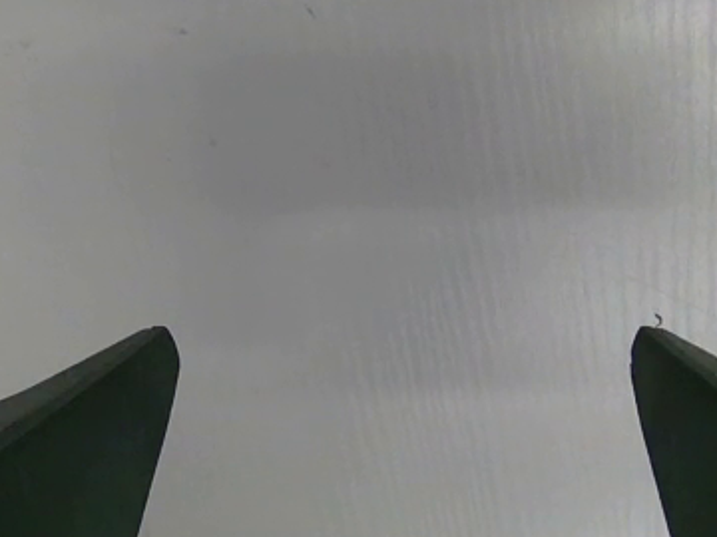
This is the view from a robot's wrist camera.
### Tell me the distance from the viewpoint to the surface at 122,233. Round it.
~25 cm

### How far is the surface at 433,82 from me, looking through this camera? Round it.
~22 cm

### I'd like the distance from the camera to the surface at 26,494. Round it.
~10 cm

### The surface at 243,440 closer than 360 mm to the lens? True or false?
true

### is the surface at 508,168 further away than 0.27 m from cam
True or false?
false

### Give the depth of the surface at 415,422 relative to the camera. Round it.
~25 cm

